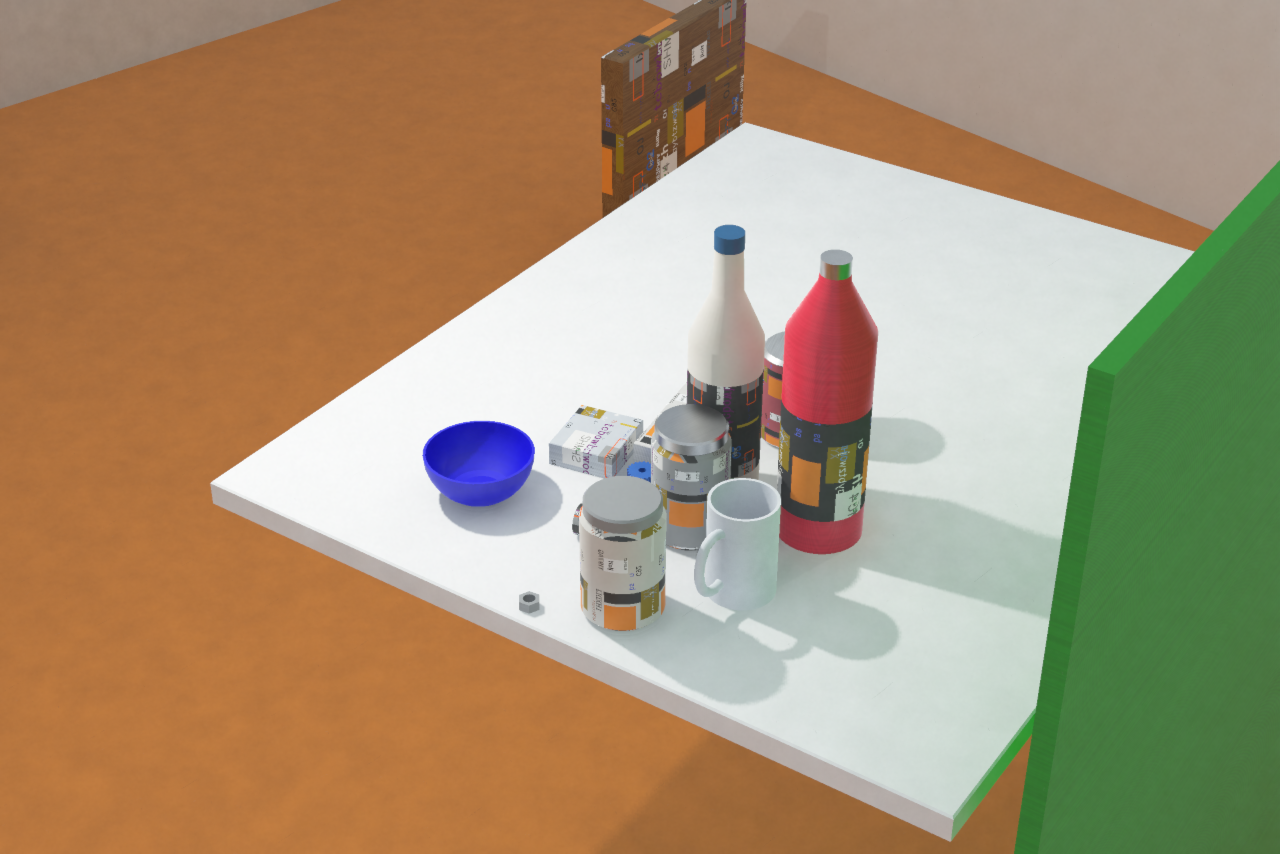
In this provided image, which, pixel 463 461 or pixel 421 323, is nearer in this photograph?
pixel 463 461

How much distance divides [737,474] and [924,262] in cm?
57.7

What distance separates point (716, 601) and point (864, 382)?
252mm

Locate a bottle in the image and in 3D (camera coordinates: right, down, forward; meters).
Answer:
[729, 353], at (0.087, -0.071, 1.926)

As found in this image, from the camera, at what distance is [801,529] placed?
77.14 inches

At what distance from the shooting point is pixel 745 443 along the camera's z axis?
1991 millimetres

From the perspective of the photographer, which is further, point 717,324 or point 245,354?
point 245,354

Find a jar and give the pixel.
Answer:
(689, 468)

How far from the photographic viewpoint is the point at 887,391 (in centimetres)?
221.7

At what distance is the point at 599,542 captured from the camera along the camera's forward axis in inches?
71.33

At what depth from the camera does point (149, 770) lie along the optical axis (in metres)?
3.02

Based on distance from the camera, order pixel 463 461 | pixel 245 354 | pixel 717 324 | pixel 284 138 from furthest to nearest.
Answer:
pixel 284 138
pixel 245 354
pixel 463 461
pixel 717 324

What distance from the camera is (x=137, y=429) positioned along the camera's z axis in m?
3.79

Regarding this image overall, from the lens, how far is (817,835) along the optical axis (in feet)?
9.55

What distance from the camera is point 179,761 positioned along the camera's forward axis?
9.964ft

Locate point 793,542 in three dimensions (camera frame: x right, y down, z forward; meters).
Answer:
(0.152, 0.115, 1.974)

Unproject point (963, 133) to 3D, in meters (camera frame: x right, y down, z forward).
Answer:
(0.794, -0.720, 4.877)

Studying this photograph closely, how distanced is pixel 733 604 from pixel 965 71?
10.429 ft

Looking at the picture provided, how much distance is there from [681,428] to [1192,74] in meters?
2.80
